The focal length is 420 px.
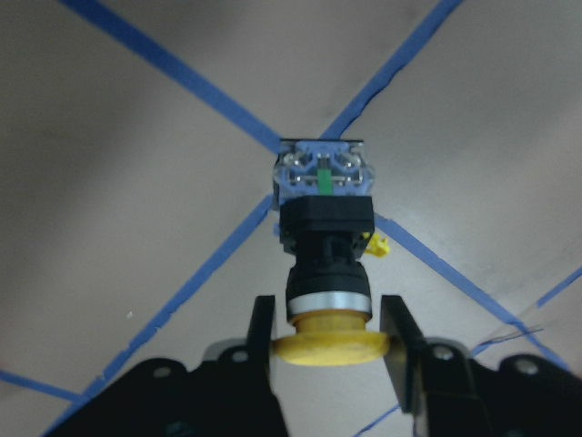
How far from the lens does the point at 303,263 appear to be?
0.148 metres

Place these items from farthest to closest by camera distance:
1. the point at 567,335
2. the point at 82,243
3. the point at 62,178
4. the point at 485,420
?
the point at 567,335 → the point at 82,243 → the point at 62,178 → the point at 485,420

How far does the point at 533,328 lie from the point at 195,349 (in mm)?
256

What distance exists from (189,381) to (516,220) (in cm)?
24.1

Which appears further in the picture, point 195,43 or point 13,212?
point 13,212

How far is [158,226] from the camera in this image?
234 mm

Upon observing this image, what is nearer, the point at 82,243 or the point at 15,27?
the point at 15,27

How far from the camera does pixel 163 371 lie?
107mm

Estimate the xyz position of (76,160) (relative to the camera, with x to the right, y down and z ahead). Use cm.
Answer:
(-10.8, -3.0, 21.0)

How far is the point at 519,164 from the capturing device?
25.2cm

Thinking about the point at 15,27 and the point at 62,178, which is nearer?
the point at 15,27

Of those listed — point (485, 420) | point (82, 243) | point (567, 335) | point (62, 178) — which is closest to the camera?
point (485, 420)

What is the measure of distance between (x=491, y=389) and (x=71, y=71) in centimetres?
20.3

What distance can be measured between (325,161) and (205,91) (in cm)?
7.8

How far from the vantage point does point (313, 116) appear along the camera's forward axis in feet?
0.717

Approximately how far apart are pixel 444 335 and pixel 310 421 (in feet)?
0.418

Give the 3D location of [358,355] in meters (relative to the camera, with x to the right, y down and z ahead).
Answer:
(0.021, 0.043, 0.134)

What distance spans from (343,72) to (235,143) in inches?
2.55

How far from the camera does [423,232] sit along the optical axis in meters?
0.265

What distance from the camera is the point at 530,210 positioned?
271 mm

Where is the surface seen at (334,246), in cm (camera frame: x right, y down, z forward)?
(1.4, 0.9, 15.0)

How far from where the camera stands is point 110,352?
0.275m

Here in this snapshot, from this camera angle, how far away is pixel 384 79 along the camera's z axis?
0.708ft
